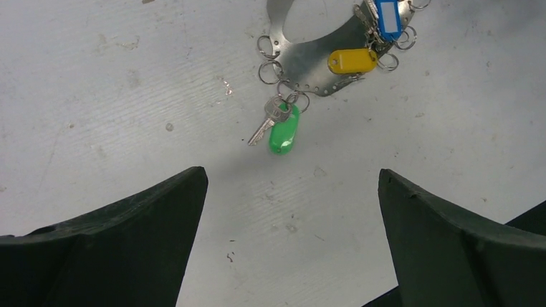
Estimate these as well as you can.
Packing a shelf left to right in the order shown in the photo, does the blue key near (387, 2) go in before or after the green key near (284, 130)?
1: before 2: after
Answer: 2
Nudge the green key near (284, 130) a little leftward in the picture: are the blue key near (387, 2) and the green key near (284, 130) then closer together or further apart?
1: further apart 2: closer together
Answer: 1
